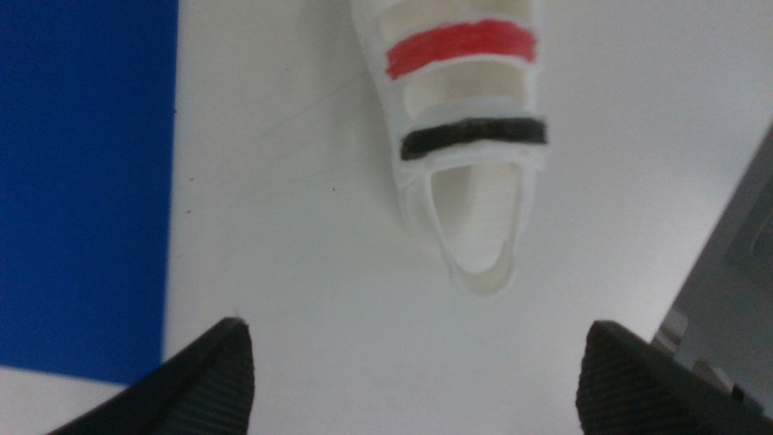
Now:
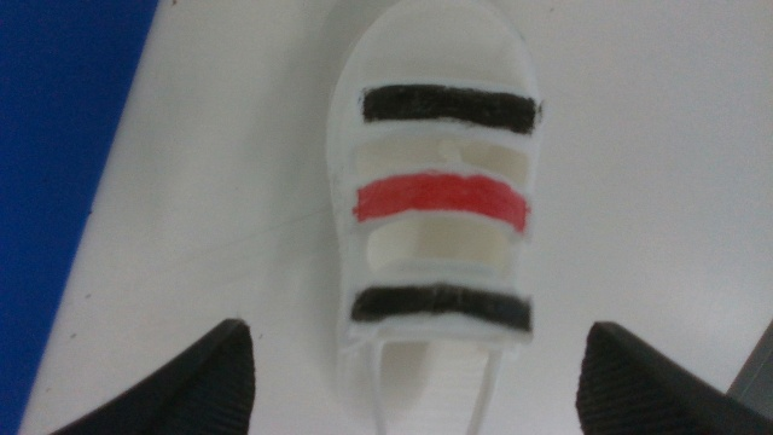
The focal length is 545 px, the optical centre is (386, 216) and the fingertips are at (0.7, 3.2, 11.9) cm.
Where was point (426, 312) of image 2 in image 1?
[459, 143]
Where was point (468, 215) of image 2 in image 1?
[482, 57]
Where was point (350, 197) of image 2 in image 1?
[382, 60]
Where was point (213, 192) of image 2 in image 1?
[269, 76]
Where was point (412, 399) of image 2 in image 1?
[464, 216]
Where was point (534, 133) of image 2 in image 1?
out of view
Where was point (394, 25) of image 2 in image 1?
out of view
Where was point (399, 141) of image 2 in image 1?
[413, 2]
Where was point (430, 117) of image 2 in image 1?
out of view
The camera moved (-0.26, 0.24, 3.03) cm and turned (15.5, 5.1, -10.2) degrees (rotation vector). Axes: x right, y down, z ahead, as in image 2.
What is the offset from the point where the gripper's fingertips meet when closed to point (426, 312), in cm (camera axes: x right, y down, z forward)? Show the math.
Same point in image 1: (459, 143)
Lens distortion: small
Corrected for the turn = (459, 143) rotated by (-15.5, -5.1, 10.2) degrees = (409, 300)
Parallax in x = 409 - 426 = -17 px
Pixels from centre = 409 - 386 = 23 px
Depth = (focal length * move right - pixels from centre * move ahead) / parallax = (545 * (-0.26) - 23 * 3.03) / (-17) = (-141.7 - 69.69) / (-17) = -211.39 / (-17) = 12.4 cm
Right of the camera = (x - centre x) * depth / focal length = (426 - 386) * 12.4 / 545 = 0.9 cm
Down from the camera = (y - centre y) * depth / focal length = (312 - 216) * 12.4 / 545 = 2.2 cm
From the fingertips = (right, down, depth) - fingertips = (0.9, 2.2, 12.4) - (0.7, 3.2, 11.9) = (0.2, -1.0, 0.5) cm
Would closing now pinch that exact spot? maybe
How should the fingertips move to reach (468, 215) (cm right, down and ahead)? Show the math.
Same point in image 1: (482, 57)
Lens distortion: small
Corrected for the turn = (482, 57) rotated by (-15.5, -5.1, 10.2) degrees = (443, 223)
Parallax in x = 443 - 468 = -25 px
Pixels from centre = 443 - 386 = 57 px
Depth = (focal length * move right - pixels from centre * move ahead) / parallax = (545 * (-0.26) - 57 * 3.03) / (-25) = (-141.7 - 172.71) / (-25) = -314.41 / (-25) = 12.6 cm
Right of the camera = (x - centre x) * depth / focal length = (468 - 386) * 12.6 / 545 = 1.9 cm
Down from the camera = (y - centre y) * depth / focal length = (215 - 216) * 12.6 / 545 = 0.0 cm
From the fingertips = (right, down, depth) - fingertips = (1.9, 0.0, 12.6) - (0.7, 3.2, 11.9) = (1.2, -3.2, 0.7) cm
Would closing now pinch that exact spot? no
